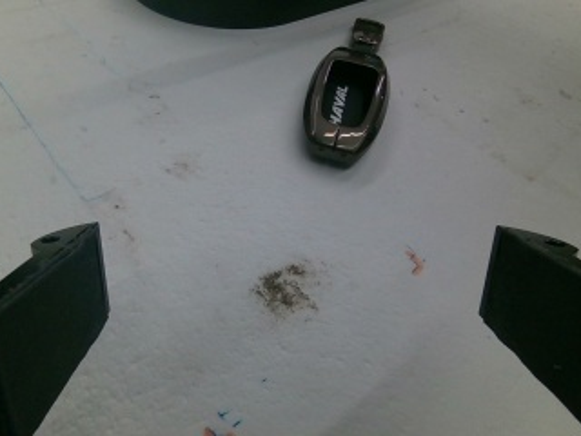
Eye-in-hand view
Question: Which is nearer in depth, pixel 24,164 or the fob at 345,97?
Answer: pixel 24,164

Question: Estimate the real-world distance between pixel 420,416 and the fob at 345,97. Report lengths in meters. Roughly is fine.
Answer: 0.15

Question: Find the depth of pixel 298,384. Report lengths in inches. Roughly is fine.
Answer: 5

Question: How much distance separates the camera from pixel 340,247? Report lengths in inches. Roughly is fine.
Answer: 7

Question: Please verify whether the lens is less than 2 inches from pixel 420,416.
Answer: nope

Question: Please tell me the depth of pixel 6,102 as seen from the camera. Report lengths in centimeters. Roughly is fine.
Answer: 19

